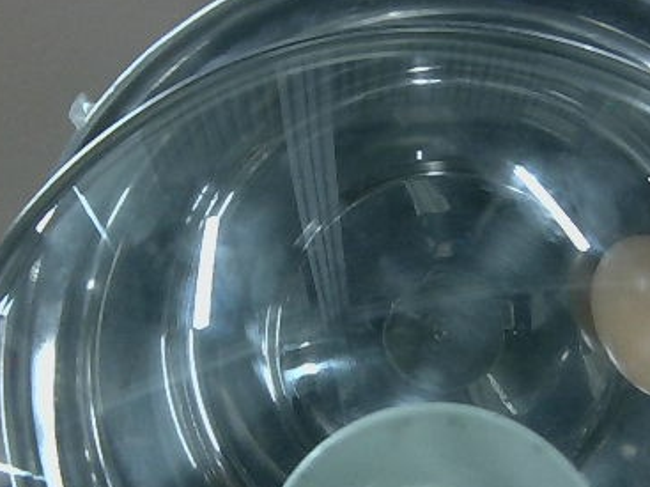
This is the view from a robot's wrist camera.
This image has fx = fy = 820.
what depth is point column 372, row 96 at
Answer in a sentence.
In this image, the depth of point column 372, row 96 is roughly 22.7 cm.
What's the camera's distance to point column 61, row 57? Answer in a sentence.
From the lens, point column 61, row 57 is about 35.5 cm away.
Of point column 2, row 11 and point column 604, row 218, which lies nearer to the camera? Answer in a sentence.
In the depth comparison of point column 2, row 11 and point column 604, row 218, the closer one is point column 604, row 218.
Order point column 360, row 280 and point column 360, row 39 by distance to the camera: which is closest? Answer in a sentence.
In the comparison between point column 360, row 280 and point column 360, row 39, the closer to the camera is point column 360, row 39.
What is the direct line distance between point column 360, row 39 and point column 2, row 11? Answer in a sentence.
The segment joining point column 360, row 39 and point column 2, row 11 has a length of 21.4 cm.
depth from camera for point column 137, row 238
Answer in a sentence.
The camera sees point column 137, row 238 at a depth of 23.2 cm.
